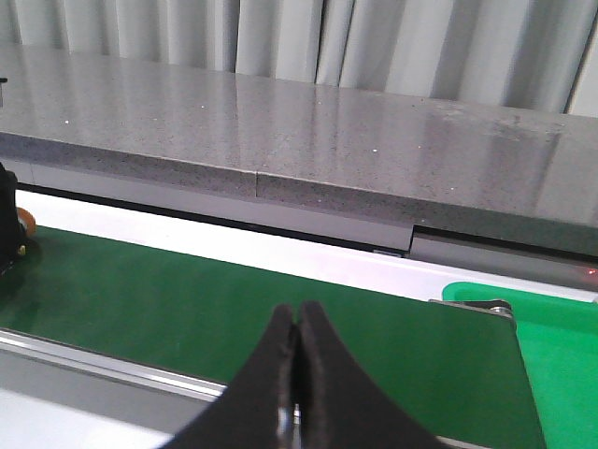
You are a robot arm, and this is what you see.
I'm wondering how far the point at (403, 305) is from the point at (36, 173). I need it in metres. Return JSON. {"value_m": 0.597}
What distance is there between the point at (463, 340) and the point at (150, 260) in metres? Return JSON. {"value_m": 0.306}
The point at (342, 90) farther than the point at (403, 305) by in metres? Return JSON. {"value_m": 0.709}
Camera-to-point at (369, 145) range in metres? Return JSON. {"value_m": 0.774}
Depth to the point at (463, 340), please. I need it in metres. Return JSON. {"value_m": 0.399}
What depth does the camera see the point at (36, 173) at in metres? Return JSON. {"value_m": 0.720}
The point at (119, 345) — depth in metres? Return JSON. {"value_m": 0.362}
